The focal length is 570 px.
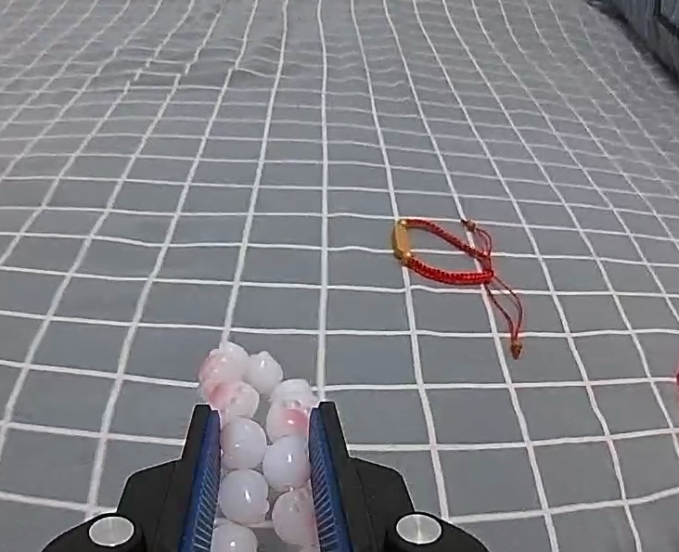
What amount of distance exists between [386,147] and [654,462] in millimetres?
332

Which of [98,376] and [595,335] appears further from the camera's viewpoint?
[595,335]

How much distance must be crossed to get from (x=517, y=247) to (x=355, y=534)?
0.340 meters

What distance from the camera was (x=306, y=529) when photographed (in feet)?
0.338

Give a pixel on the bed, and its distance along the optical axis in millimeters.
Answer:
[173, 98], 519 millimeters

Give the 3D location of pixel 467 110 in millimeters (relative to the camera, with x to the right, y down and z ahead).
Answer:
(139, -174, 579)

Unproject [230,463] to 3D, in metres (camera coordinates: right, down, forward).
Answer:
(-0.022, 0.040, 0.114)

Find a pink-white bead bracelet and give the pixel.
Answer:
(266,498)

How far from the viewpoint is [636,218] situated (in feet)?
1.471

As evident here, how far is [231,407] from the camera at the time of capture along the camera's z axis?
125 mm

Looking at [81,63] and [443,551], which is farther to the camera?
[81,63]

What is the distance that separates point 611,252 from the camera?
15.79 inches

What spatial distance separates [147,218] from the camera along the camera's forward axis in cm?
36.6

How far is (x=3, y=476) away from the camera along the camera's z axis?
8.22 inches

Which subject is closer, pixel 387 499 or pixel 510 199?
pixel 387 499

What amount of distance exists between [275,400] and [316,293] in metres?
0.199

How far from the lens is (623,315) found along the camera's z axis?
344 millimetres

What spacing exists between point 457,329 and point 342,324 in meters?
0.066

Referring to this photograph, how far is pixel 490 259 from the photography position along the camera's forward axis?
371 mm
